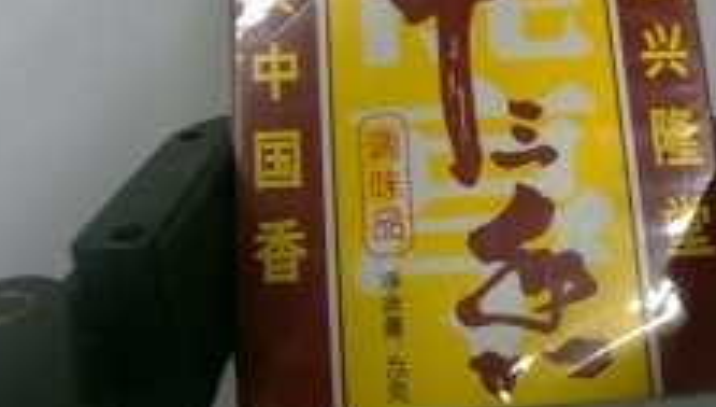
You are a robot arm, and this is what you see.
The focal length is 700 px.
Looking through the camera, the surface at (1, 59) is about 11.6 cm away.
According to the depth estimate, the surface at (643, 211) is 7.5 cm from the camera.
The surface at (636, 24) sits 7.8 cm from the camera.
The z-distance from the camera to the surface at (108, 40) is 11.5 cm.
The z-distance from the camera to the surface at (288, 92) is 8.0 cm.
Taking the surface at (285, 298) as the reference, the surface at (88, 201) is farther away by 3.4 cm.
